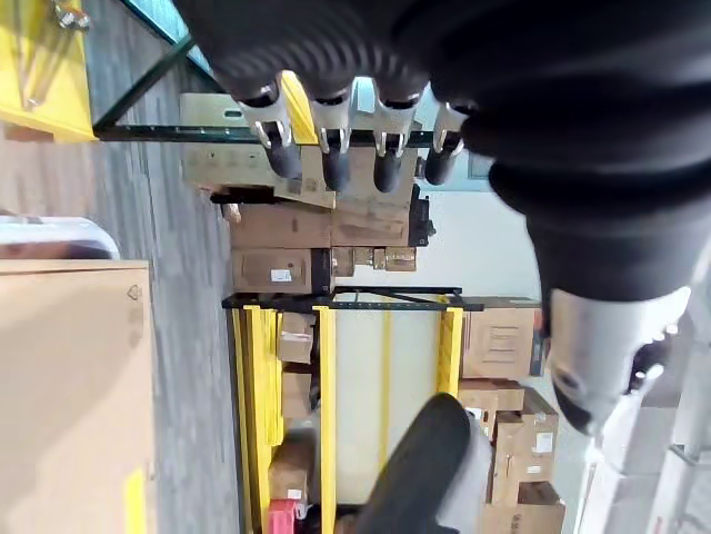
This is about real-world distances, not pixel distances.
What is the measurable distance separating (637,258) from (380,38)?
0.06 metres

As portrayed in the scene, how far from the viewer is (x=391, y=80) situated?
0.274 feet

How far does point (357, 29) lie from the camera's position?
0.210 feet

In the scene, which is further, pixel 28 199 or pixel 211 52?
pixel 28 199

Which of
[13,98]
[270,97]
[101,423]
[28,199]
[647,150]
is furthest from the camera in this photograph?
[28,199]

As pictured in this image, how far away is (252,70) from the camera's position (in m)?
0.08

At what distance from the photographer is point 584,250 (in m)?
0.07

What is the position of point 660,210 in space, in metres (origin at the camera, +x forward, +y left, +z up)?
(0.055, -0.047, 0.012)

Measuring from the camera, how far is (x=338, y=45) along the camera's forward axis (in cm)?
6.9

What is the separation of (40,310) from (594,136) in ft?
1.23

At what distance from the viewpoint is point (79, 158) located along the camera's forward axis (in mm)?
955

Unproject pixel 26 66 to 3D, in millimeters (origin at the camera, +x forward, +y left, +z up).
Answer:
(594, 589, 386)

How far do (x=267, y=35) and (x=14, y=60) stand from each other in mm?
831

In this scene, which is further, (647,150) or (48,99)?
(48,99)

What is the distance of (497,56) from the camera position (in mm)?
52

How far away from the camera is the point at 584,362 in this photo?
86 mm

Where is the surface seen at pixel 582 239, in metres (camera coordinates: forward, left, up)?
(0.064, -0.041, 0.009)

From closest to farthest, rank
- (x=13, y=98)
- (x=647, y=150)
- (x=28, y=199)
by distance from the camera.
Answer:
(x=647, y=150) → (x=13, y=98) → (x=28, y=199)

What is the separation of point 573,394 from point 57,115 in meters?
0.94

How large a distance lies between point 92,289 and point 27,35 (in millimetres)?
605

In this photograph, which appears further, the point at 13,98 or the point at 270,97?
the point at 13,98

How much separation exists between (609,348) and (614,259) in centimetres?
2.7

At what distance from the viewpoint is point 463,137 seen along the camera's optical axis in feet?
0.24
